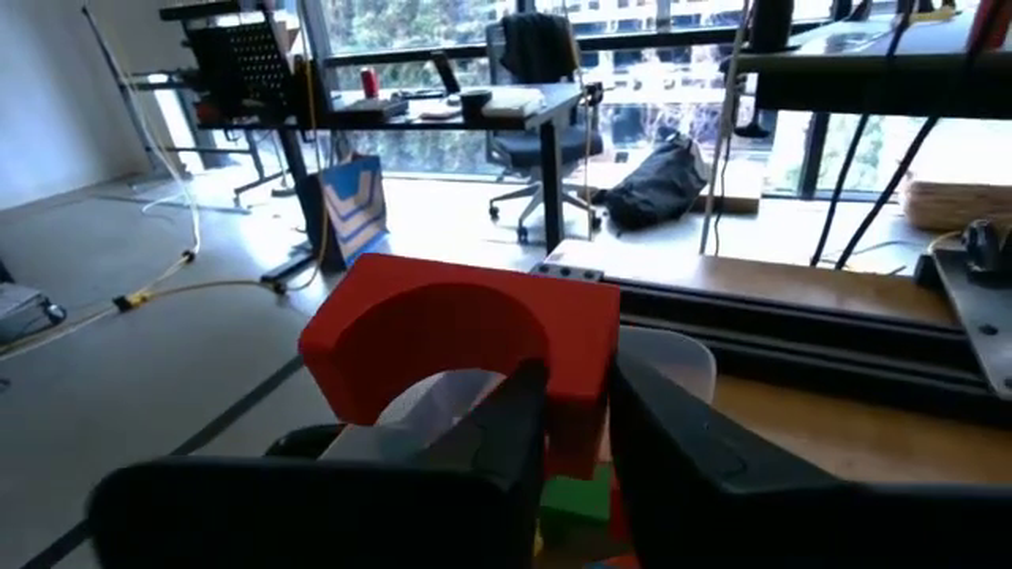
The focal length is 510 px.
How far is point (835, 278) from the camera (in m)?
0.414
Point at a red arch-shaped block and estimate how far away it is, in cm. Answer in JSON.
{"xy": [460, 339], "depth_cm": 12.1}
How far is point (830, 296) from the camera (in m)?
0.391
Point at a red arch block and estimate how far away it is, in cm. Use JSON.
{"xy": [581, 367], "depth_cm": 9.3}
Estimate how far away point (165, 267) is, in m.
2.745
